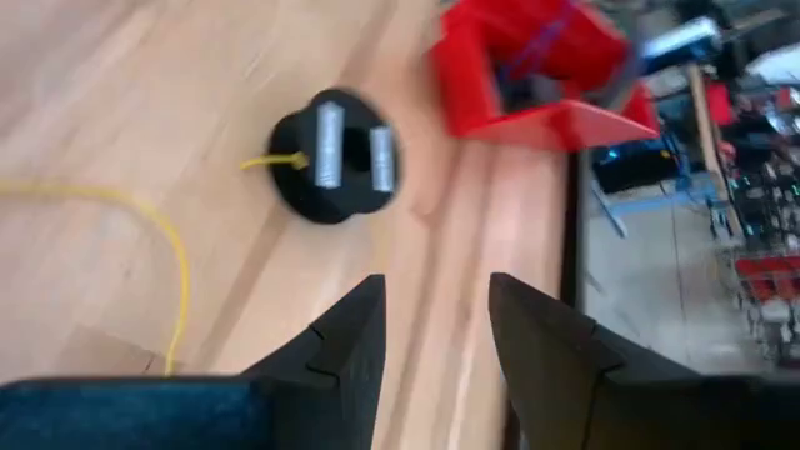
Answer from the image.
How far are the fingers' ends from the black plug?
Something like 4.4 in.
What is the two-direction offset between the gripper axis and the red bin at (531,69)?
Move 4.7 in to the right and 2.3 in up.
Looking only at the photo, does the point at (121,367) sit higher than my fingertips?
No.
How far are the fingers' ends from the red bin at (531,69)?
Something like 13.7 in.
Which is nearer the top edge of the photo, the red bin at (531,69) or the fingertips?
The red bin at (531,69) is closer to the top edge than the fingertips.
